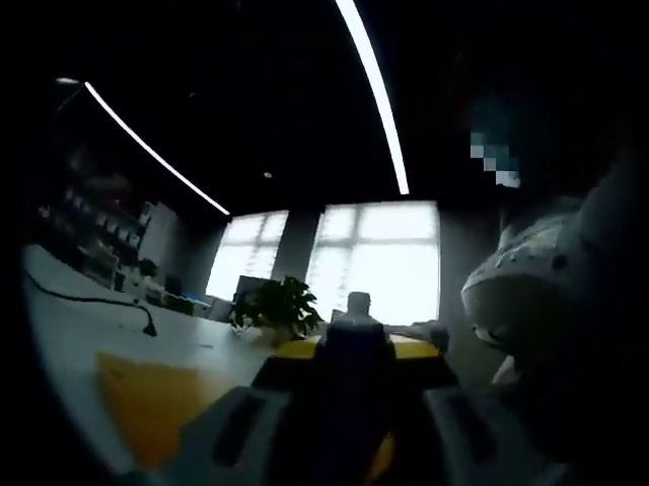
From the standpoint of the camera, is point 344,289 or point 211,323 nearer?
point 211,323

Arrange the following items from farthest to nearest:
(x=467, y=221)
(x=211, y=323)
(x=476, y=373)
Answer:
1. (x=467, y=221)
2. (x=476, y=373)
3. (x=211, y=323)

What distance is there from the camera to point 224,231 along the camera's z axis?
440.2cm

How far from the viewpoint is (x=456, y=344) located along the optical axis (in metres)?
1.987

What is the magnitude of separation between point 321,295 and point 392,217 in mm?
1492

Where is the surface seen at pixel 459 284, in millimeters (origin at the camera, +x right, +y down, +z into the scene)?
(1362, 414, 2258)

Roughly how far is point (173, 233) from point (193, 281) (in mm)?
1200

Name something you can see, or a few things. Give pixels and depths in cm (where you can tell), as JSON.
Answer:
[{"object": "board", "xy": [153, 389]}, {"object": "potted plant", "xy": [280, 308], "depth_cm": 101.4}]

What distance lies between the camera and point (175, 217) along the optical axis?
372.2 centimetres

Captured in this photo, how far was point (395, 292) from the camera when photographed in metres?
2.534

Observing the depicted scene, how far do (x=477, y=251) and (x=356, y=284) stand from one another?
1632mm

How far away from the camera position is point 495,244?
2237mm

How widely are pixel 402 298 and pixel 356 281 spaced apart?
2.096ft

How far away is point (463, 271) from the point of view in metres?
2.293

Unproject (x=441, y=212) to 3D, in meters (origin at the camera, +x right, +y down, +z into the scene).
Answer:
(1.348, -0.521, 2.748)

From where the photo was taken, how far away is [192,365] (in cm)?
31.8

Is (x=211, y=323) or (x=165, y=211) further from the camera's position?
(x=165, y=211)

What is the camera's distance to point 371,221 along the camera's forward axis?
3.097 meters
